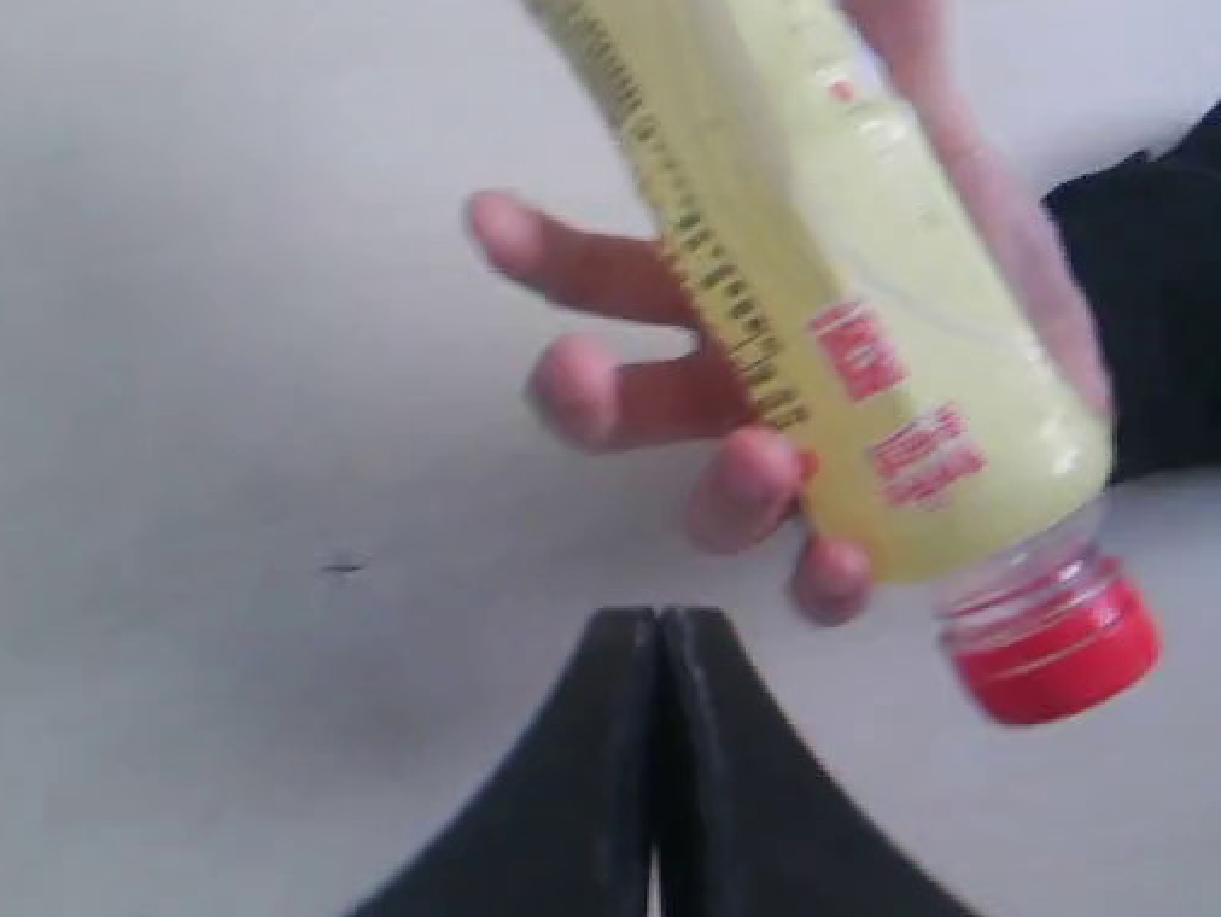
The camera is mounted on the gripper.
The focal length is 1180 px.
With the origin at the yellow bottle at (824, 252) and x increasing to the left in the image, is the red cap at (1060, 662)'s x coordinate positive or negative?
negative
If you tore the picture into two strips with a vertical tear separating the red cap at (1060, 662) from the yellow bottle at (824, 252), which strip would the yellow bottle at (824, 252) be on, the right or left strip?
left
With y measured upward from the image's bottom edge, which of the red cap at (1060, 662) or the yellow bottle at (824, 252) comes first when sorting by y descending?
the yellow bottle
